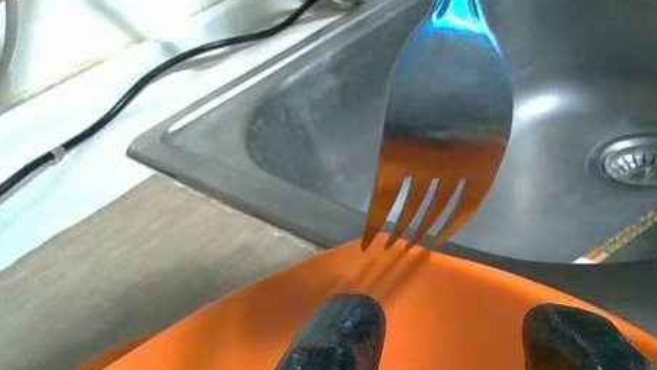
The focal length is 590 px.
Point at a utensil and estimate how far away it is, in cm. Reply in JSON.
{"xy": [448, 107], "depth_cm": 13.2}
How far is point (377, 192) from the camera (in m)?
0.144
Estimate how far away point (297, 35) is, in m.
0.522
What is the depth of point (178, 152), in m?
0.392
